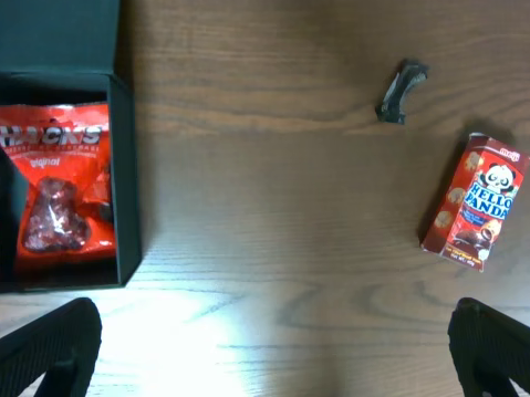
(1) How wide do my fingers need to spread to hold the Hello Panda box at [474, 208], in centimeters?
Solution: ~7 cm
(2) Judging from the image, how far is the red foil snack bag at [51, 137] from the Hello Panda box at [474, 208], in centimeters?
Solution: ~44 cm
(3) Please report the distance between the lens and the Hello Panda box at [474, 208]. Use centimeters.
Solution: ~40 cm
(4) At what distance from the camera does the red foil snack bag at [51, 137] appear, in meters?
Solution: ~0.32 m
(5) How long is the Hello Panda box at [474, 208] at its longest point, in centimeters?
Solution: ~14 cm
